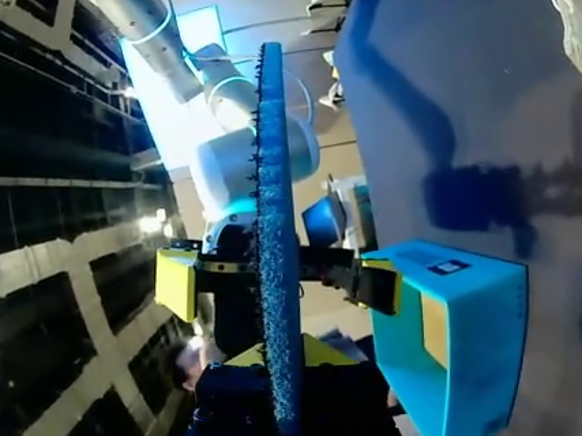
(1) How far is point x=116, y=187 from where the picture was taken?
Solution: ~4.44 meters.
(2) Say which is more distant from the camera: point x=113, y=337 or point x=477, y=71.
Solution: Point x=113, y=337.
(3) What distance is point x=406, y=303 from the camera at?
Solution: ~0.64 meters.
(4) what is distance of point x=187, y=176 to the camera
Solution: ~2.24 meters.
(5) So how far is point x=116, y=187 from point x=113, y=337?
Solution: ~2.57 meters.
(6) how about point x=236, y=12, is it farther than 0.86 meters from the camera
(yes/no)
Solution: Yes.
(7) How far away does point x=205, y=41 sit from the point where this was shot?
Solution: ~1.50 meters.
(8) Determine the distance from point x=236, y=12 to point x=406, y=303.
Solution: ~2.39 meters.
